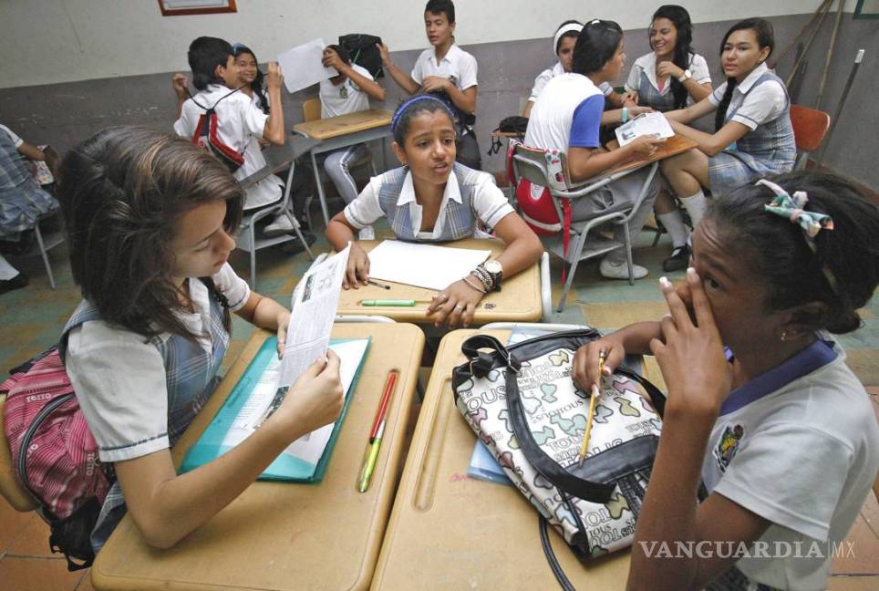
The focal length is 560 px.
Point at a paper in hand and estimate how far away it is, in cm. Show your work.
Location: (313, 316)
Opposite edges: (287, 385), (349, 244)
Size in pixels = sqrt((349 - 287)**2 + (385 - 244)**2) = 154 px
Physical size ~ 21.4 cm
Distance = focal length * physical size / size in pixels = 560 * 21.4 / 154 = 77.8 cm
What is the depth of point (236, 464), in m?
0.63
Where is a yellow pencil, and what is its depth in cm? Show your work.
Location: (591, 409)
Opposite edges: (580, 466), (603, 349)
Size in pixels = sqrt((603 - 580)**2 + (466 - 349)**2) = 119 px
Physical size ~ 14.6 cm
Distance = focal length * physical size / size in pixels = 560 * 14.6 / 119 = 68.7 cm
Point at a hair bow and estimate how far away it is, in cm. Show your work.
Location: (796, 210)
Opposite edges: (757, 181), (832, 229)
Size in pixels = sqrt((832 - 757)**2 + (229 - 181)**2) = 89 px
Physical size ~ 8.7 cm
Distance = focal length * physical size / size in pixels = 560 * 8.7 / 89 = 54.7 cm
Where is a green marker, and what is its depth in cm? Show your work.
Location: (394, 303)
Opposite edges: (360, 303), (430, 302)
Size in pixels = sqrt((430 - 360)**2 + (303 - 302)**2) = 70 px
Physical size ~ 13.2 cm
Distance = focal length * physical size / size in pixels = 560 * 13.2 / 70 = 105.6 cm
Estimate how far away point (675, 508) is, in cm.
54.7
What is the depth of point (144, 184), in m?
0.63
